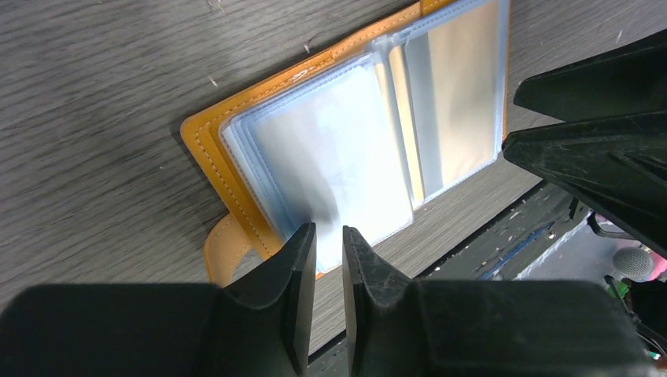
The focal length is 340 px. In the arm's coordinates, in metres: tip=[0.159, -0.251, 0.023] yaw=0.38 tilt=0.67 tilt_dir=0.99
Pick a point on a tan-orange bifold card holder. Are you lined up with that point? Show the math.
Tan-orange bifold card holder: pixel (329, 148)
Where the gripper would land, going straight down: (321, 226)
Error right in the picture ≈ 0.004 m
Error up in the picture ≈ 0.036 m
Picture right, in the arm's axes = (cos(yaw), sin(yaw)) = (cos(0.38), sin(0.38)) = (0.929, 0.371)
Picture up, in the arm's axes = (-sin(yaw), cos(yaw)) = (-0.371, 0.929)
Move = error right × picture right + error up × picture up = 0.004 × (0.929, 0.371) + 0.036 × (-0.371, 0.929) = (-0.010, 0.035) m
Goal = tip + move = (0.159, -0.251) + (-0.010, 0.035) = (0.149, -0.216) m
Distance to move = √((-0.010)² + 0.035²) = 0.036 m
Lined up (within 0.02 m)? 0.036 ≥ 0.02, so no
